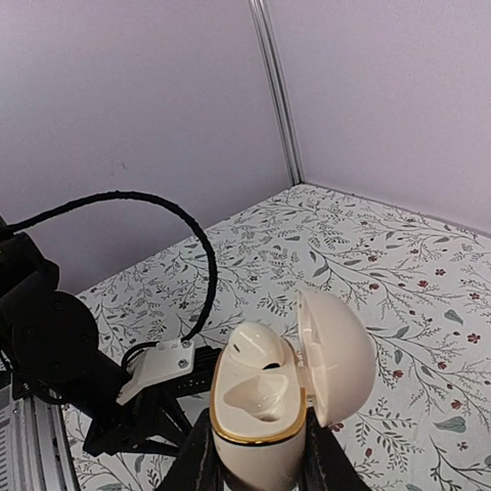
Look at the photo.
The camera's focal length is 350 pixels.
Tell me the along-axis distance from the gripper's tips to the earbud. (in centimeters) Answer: 0.7 cm.
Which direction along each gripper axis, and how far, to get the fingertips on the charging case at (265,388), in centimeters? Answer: Right: 0.1 cm, up: 2.2 cm, back: 0.5 cm.
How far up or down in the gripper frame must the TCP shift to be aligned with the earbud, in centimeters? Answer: Up: 2.5 cm.
